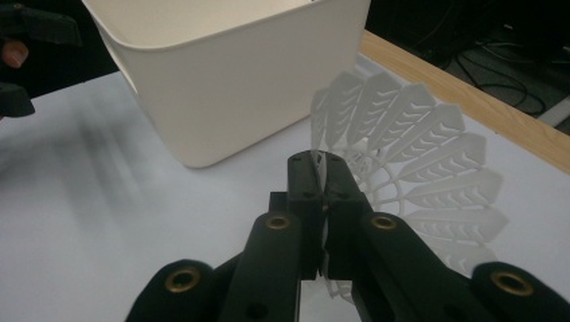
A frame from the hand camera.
### Depth estimate for the white shuttlecock near (416, 161), please. Answer in centimeters. Round it.
15 cm

### What distance separates the white shuttlecock near (416, 161) from point (245, 86) (centimeters)? Round it.
16 cm

### Is point (45, 244) nearer than 60 cm to the camera or not? True or false?
true

### checking depth order, point (174, 163) or point (245, 86) nearer the camera?
point (245, 86)

### Which is closer to where the photo was taken from, point (541, 117) or point (264, 255)?
point (264, 255)

### depth check: point (308, 226) vs point (81, 149), which is farther
point (81, 149)

### what is distance between point (308, 226) and point (81, 149)
Answer in centimeters. Round it.
35 cm

